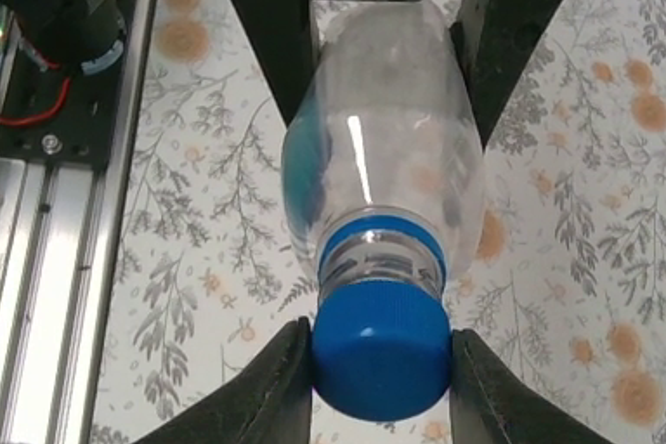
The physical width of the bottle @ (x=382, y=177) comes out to 54mm.
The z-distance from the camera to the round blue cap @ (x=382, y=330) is 135mm.
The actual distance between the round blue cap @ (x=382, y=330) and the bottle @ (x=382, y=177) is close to 46mm.
